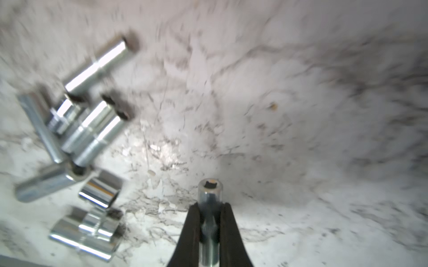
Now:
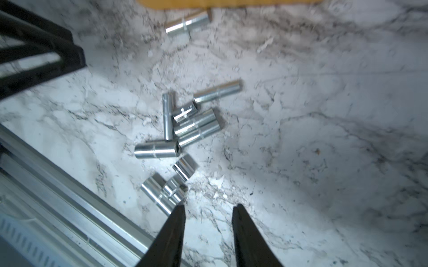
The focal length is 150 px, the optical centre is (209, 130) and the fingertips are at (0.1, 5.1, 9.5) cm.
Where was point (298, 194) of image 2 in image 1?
[262, 171]
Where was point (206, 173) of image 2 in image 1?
[137, 185]
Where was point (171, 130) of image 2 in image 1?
[57, 146]
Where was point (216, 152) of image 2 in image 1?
[139, 154]
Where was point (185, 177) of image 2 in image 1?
[101, 205]
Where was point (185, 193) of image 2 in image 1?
[121, 220]
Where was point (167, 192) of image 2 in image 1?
[86, 231]
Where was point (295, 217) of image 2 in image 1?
[266, 201]
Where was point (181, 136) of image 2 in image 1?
[74, 150]
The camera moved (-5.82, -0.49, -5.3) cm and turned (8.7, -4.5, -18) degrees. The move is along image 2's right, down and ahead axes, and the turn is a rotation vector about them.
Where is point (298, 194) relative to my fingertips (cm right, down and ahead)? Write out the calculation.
In image 1: (262, 171)
Lens distortion: small
Corrected for the turn = (262, 171) rotated by (-8.7, 4.5, 18) degrees = (259, 216)
Shift in x = 259 - 298 = -39 px
Pixels from centre = 259 - 209 = 50 px
Depth = (focal length * move right - pixels from centre * move ahead) / shift = (150 * (-5.82) - 50 * (-5.3)) / (-39) = (-873 - (-265)) / (-39) = -608 / (-39) = 15.6 cm
Right of the camera: about 9.3 cm
Down from the camera: about 6.2 cm
From the fingertips = (right, down, depth) - fingertips = (9.3, 6.2, 15.6) - (0.1, 5.1, 9.5) = (9.2, 1.1, 6.1) cm
Between the fingers? no
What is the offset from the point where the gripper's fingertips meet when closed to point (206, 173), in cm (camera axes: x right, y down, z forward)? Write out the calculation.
In image 1: (137, 185)
Lens distortion: small
Corrected for the turn = (137, 185) rotated by (-8.7, 4.5, 18) degrees = (130, 185)
Shift in x = 130 - 206 = -76 px
Pixels from centre = 130 - 209 = -79 px
Depth = (focal length * move right - pixels from centre * move ahead) / shift = (150 * (-5.82) - (-79) * (-5.3)) / (-76) = (-873 - 418.7) / (-76) = -1291.7 / (-76) = 17.0 cm
Right of the camera: about -0.3 cm
Down from the camera: about 4.5 cm
From the fingertips = (right, down, depth) - fingertips = (-0.3, 4.5, 17.0) - (0.1, 5.1, 9.5) = (-0.4, -0.6, 7.5) cm
Between the fingers? no
